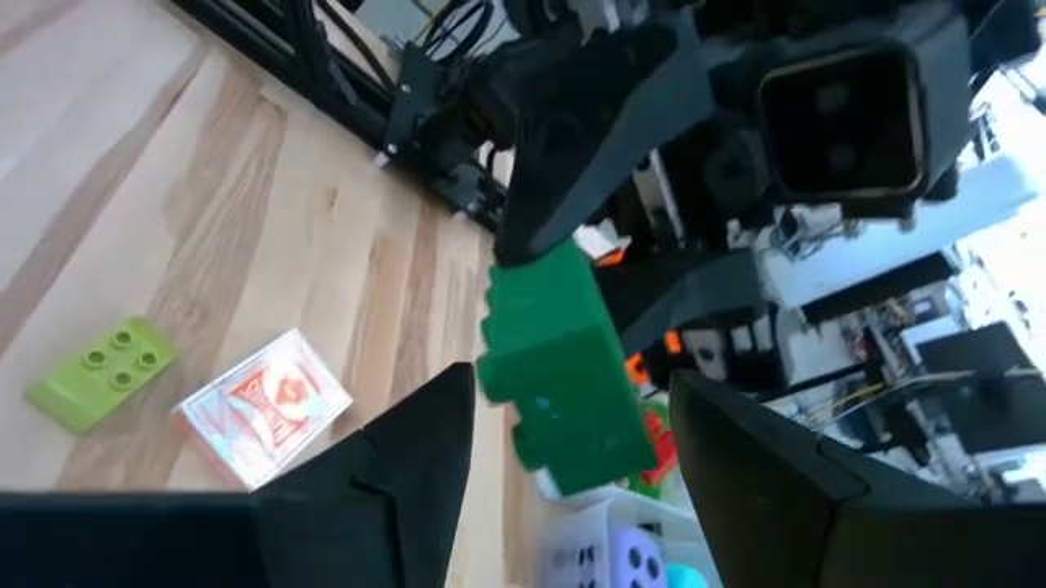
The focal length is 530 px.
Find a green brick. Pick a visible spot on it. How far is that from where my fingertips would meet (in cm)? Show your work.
Where the fingertips would meet: pixel (576, 386), depth ≈ 10.9 cm
Green brick: pixel (100, 376), depth ≈ 27.0 cm
Ahead = object depth - fingertip depth = 27.0 - 10.9 = 16.1 cm
Right of the fingertips ≈ -22.8 cm
Down from the fingertips ≈ 2.3 cm
Distance = sqrt(ahead^2 + right^2 + down^2) = sqrt(16.1^2 + (-22.8)^2 + 2.3^2) = 28.0 cm
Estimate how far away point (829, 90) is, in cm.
15.8
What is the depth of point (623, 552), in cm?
43.1
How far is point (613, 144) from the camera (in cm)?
13.5
